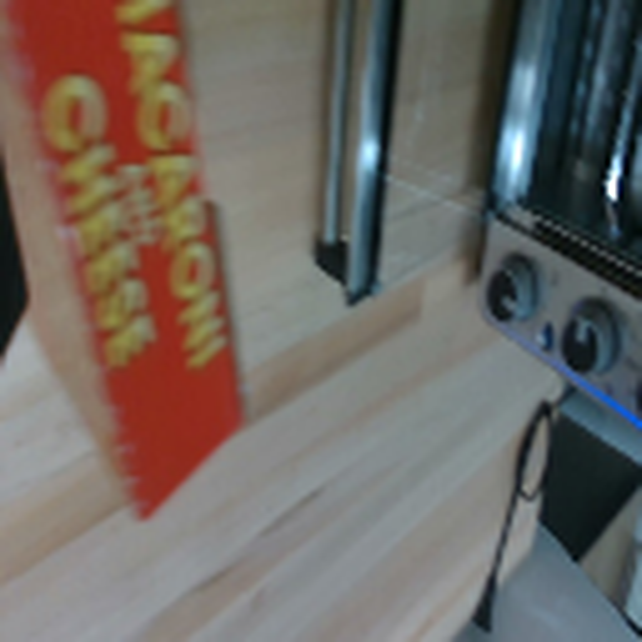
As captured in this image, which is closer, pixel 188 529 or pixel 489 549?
pixel 188 529

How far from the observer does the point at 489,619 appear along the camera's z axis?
2.641 feet

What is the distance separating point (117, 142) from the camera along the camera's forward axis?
14.0 cm

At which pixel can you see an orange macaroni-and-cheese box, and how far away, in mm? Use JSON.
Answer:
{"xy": [137, 253], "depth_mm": 150}

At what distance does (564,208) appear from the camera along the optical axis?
49.7 centimetres

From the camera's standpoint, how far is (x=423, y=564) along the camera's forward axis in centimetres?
65.1

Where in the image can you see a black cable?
[519, 468]

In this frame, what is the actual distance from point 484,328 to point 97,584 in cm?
38.6

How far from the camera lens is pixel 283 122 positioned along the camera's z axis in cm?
35.8

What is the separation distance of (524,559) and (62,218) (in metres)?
0.86

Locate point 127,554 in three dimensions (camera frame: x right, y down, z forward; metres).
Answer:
(-0.117, 0.106, 0.376)

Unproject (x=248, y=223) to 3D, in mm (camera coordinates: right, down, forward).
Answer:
(-43, -42, 362)

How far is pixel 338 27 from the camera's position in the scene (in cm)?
34.8

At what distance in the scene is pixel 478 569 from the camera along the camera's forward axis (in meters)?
0.76

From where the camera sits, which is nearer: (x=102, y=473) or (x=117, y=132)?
(x=117, y=132)

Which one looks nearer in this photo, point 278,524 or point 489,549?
point 278,524

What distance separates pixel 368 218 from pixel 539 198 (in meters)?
0.20

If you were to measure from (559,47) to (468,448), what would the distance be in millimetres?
307

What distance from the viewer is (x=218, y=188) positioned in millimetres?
340
